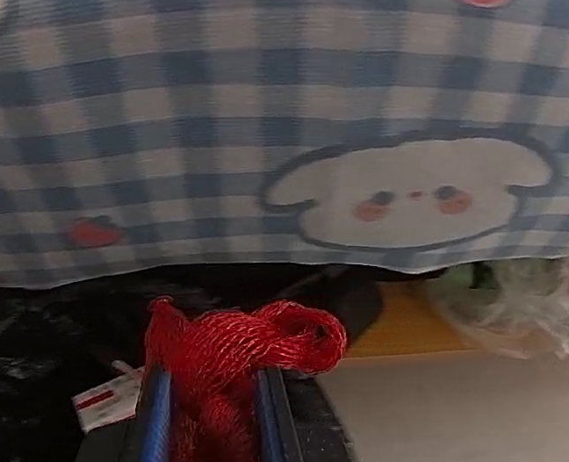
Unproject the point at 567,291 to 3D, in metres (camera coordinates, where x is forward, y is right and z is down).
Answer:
(0.325, 0.190, 0.038)

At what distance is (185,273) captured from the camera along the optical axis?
308 millimetres

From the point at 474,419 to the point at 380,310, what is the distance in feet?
0.752

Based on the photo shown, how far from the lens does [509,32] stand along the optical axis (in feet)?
0.511

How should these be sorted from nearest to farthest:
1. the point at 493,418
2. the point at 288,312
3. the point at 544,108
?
1. the point at 288,312
2. the point at 544,108
3. the point at 493,418

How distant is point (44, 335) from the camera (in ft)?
1.020

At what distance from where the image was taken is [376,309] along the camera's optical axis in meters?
0.400

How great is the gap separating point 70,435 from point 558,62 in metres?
0.413

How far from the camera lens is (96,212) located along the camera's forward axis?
21.7 centimetres

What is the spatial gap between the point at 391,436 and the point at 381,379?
6.3 cm

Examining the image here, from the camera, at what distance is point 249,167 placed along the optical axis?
0.205 m

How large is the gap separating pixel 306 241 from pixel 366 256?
33 mm

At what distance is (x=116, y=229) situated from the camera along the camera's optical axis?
0.229 metres

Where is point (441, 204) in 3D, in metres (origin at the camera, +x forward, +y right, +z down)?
(0.229, 0.068, -0.012)

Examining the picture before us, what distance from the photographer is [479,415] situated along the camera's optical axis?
531 millimetres

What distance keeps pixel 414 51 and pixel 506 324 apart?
0.255 metres

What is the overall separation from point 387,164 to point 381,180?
0.40 inches

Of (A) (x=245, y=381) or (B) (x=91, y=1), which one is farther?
(B) (x=91, y=1)

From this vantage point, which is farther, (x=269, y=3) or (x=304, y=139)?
(x=304, y=139)

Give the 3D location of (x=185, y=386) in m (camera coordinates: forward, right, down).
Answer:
(0.118, -0.022, 0.035)

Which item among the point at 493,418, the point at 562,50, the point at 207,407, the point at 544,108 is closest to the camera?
the point at 207,407

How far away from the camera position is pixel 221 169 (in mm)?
204

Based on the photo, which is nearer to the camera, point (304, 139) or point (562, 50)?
point (562, 50)
